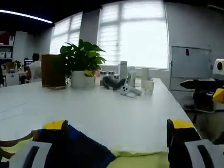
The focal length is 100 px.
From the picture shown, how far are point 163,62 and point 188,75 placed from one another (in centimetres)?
63.3

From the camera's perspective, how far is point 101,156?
15.3 cm

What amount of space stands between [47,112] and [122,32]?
92.57 inches

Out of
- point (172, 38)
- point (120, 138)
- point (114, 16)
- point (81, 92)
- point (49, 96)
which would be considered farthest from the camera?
point (114, 16)

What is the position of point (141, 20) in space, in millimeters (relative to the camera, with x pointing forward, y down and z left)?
(1947, -1471, -669)

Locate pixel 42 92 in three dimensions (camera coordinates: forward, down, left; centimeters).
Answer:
(53.5, 6.4, 44.7)

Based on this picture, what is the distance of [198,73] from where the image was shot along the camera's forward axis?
1.404 meters

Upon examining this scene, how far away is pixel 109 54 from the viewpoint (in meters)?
2.400

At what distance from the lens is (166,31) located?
178.5cm

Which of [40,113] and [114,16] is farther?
[114,16]

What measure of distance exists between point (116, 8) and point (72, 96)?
260.7 centimetres

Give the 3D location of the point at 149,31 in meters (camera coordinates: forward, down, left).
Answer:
(1.926, -1.177, -0.842)

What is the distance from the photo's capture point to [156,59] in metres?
1.995

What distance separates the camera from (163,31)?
1.807 m

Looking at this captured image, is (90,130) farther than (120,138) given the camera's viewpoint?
Yes

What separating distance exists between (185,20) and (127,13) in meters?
1.433

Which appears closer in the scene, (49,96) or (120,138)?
(120,138)

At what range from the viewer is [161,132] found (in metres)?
0.230

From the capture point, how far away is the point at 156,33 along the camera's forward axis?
6.164 ft

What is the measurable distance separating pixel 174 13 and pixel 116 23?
58.12 inches

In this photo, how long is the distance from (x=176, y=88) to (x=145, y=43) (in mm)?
1174

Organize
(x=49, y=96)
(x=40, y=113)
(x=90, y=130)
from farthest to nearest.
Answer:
(x=49, y=96)
(x=40, y=113)
(x=90, y=130)

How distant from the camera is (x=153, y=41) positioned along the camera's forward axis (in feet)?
6.363
